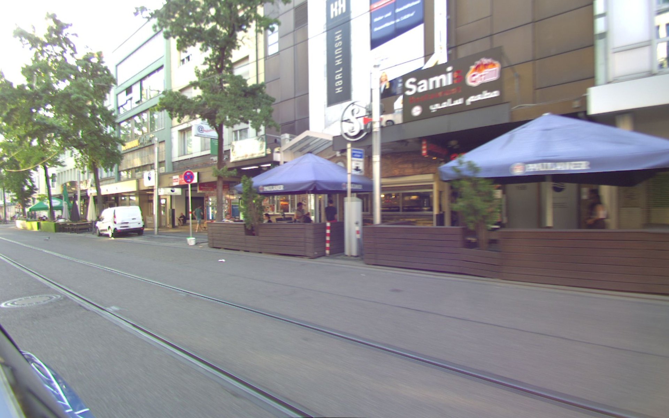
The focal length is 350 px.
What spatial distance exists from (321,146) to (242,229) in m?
6.23

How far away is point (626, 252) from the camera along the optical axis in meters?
5.55

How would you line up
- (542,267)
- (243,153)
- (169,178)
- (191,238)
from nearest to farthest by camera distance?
(542,267), (243,153), (191,238), (169,178)

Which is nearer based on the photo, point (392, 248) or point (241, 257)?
point (392, 248)

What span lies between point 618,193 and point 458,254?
604 cm

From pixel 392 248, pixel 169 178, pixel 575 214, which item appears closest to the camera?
pixel 392 248

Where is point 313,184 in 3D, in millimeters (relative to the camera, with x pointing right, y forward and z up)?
(-483, 10329, 666)

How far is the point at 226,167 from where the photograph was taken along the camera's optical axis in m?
14.9

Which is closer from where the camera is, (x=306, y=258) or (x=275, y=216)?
(x=306, y=258)

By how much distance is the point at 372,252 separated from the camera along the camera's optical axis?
35.2ft

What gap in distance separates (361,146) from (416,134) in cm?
221

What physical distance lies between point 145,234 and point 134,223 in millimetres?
1525

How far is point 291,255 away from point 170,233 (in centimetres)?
1518

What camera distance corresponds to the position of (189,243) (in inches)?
589

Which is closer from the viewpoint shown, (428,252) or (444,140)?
(428,252)

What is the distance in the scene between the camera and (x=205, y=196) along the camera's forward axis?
23.9 meters

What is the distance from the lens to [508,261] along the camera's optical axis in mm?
6700

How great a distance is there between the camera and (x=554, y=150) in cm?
648

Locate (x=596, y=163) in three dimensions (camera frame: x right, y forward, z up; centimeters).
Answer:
(461, 601, 75)

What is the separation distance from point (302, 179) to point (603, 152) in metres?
7.29

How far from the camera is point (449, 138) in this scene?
11.4 meters

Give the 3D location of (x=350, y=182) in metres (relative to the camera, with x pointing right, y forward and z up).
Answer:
(0.72, 11.70, 0.83)

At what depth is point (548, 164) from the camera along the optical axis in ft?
20.9
